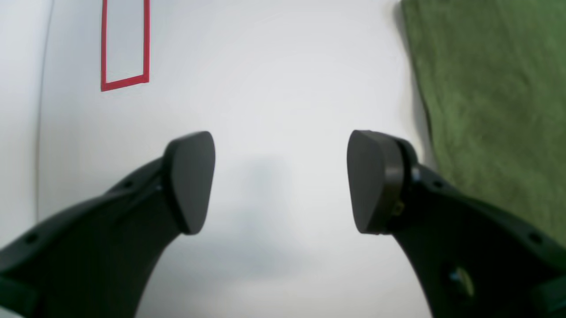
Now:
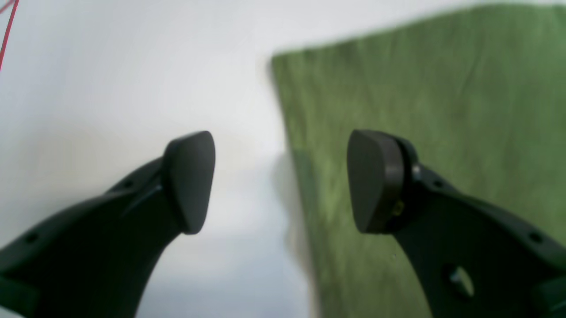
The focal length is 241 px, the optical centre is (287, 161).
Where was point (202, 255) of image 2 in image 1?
[334, 174]
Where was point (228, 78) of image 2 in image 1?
[357, 23]
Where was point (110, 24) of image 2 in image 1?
out of view
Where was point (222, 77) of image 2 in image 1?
[351, 23]
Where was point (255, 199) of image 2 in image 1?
[381, 131]
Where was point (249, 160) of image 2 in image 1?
[376, 97]
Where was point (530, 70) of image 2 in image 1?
out of view
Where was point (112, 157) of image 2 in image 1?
[258, 97]
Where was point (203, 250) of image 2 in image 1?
[335, 171]
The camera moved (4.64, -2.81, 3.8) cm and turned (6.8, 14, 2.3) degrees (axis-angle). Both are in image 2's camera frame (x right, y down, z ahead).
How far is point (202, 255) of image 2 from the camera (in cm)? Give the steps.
In image 1: (334, 174)
Lens distortion: small
With the camera's turn undone = (334, 174) rotated by (-6.8, -14, -2.3) degrees = (276, 202)
Shift in x = 276 − 202 = 74 px
Pixels from centre = 276 − 287 = -11 px
Depth = (focal length × move right − pixels from centre × move ahead) ÷ shift = (241 × 4.64 − (-11) × 3.8) ÷ 74 = (1118.24 − (-41.8)) ÷ 74 = 1160.04 ÷ 74 = 15.7 cm
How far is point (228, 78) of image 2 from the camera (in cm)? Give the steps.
In image 1: (357, 23)
Lens distortion: small
With the camera's turn undone = (357, 23) rotated by (-6.8, -14, -2.3) degrees = (290, 62)
Shift in x = 290 − 228 = 62 px
Pixels from centre = 290 − 287 = 3 px
Depth = (focal length × move right − pixels from centre × move ahead) ÷ shift = (241 × 4.64 − 3 × 3.8) ÷ 62 = (1118.24 − 11.4) ÷ 62 = 1106.84 ÷ 62 = 17.9 cm
